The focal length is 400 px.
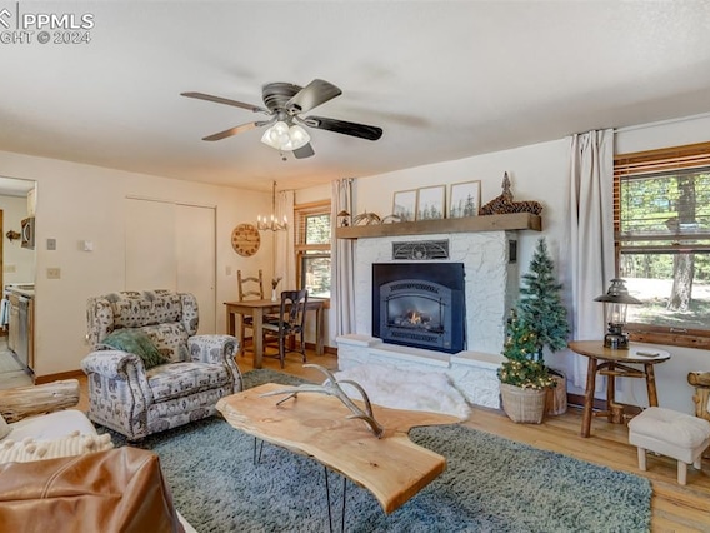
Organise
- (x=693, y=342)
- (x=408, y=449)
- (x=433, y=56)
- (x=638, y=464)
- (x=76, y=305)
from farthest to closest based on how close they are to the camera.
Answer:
1. (x=76, y=305)
2. (x=693, y=342)
3. (x=638, y=464)
4. (x=433, y=56)
5. (x=408, y=449)

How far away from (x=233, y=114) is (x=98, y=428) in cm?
256

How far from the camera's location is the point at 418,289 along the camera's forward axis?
14.4 feet

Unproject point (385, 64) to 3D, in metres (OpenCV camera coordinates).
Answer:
(0.17, -1.14, 2.24)

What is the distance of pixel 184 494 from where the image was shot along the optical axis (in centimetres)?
211

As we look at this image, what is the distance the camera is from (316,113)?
9.80ft

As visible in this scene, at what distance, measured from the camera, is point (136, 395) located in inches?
103

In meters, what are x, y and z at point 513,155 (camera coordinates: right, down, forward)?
(1.57, -1.10, 4.01)

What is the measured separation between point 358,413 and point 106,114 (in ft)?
9.11

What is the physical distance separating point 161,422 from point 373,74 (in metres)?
2.69

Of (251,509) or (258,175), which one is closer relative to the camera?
(251,509)

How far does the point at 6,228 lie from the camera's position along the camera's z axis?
6369mm

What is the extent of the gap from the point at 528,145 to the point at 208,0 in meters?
3.19

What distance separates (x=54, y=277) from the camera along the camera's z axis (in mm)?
4141

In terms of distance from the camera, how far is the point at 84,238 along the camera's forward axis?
4.37 m

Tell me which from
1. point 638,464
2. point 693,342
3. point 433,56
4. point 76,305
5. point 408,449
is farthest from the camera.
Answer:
point 76,305

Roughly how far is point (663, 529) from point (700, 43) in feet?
7.88

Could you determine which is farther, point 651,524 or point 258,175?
point 258,175

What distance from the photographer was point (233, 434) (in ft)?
9.37

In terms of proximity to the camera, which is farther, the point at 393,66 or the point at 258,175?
the point at 258,175

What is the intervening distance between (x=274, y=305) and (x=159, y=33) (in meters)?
3.44

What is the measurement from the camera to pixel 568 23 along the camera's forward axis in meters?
1.90

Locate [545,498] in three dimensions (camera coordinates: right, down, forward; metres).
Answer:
(1.02, 1.24, 2.17)
